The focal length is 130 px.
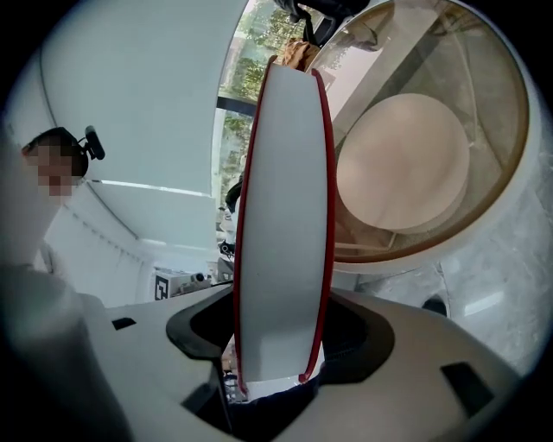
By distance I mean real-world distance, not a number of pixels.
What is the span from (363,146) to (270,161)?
1.614 feet

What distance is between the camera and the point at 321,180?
0.07 m

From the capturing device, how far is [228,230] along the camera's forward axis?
4.356 ft

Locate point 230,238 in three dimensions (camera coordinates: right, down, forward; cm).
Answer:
(-53.8, 18.2, 148.4)

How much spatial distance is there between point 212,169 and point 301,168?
1.11 metres

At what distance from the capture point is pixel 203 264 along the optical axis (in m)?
2.83

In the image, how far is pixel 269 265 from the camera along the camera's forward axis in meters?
0.07

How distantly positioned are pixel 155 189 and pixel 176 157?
1.752 ft

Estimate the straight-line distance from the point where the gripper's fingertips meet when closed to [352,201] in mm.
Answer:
433

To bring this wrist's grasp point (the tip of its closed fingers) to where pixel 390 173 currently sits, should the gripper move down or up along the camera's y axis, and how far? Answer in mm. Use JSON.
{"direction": "up", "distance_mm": 191}

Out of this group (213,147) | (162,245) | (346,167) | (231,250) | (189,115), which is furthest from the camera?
(162,245)

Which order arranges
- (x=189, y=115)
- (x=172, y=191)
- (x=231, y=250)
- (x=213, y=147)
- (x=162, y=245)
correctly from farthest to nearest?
(x=162, y=245), (x=231, y=250), (x=172, y=191), (x=213, y=147), (x=189, y=115)

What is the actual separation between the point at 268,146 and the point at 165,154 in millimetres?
1166

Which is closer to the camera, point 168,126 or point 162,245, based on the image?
point 168,126

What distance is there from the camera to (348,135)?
43.4cm

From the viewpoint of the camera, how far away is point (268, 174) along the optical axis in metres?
0.07

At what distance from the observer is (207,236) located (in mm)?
2008

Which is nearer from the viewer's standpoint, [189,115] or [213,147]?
[189,115]

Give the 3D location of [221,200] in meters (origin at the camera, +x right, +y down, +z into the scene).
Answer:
(-0.569, -0.237, 1.299)

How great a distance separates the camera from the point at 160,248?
7.143 feet

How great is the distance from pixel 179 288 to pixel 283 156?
0.882ft

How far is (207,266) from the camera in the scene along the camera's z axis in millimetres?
2970

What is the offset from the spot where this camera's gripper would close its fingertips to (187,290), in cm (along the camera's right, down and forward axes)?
(-16.2, 7.5, 9.8)

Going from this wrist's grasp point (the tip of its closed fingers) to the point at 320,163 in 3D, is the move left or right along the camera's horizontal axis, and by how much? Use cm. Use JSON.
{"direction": "right", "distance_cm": 3.4}

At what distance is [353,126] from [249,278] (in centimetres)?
62.9

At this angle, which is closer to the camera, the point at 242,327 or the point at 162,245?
the point at 242,327

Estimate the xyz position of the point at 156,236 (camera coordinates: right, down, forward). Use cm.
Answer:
(-226.1, 26.0, 196.8)
